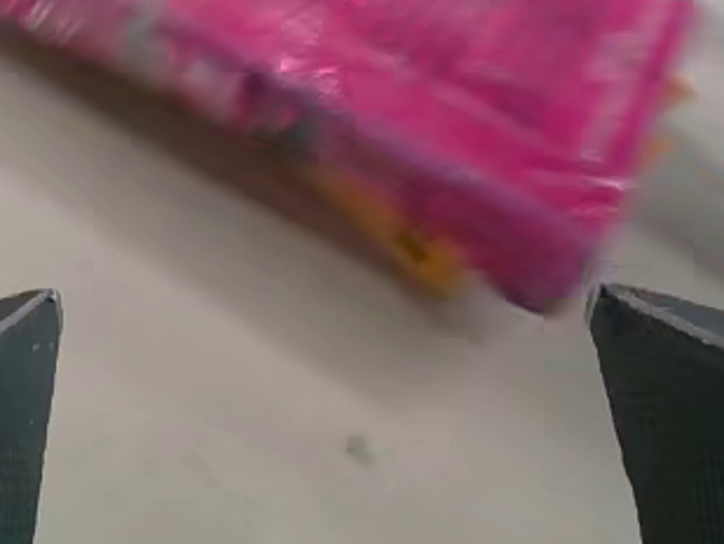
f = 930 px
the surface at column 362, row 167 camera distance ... 10 inches
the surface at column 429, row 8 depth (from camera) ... 12 inches
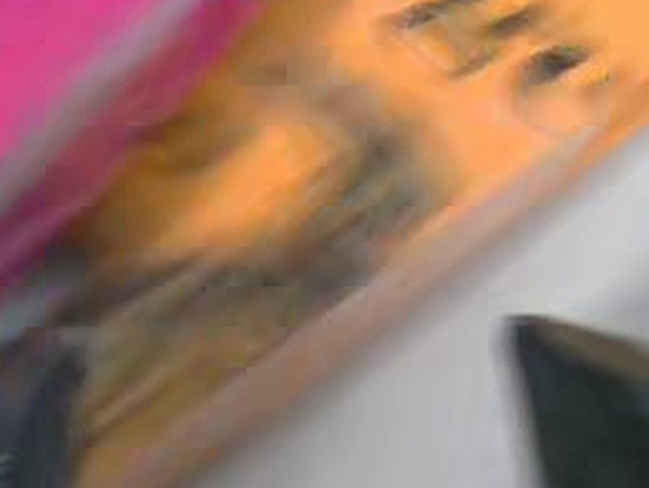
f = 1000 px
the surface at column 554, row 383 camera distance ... 4 inches
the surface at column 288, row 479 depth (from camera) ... 7 inches
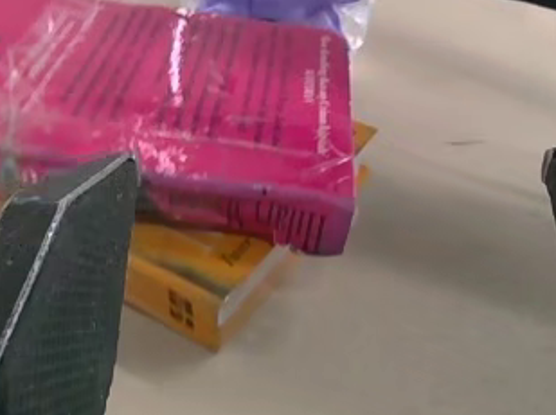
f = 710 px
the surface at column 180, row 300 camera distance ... 11 inches
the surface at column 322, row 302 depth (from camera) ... 12 inches
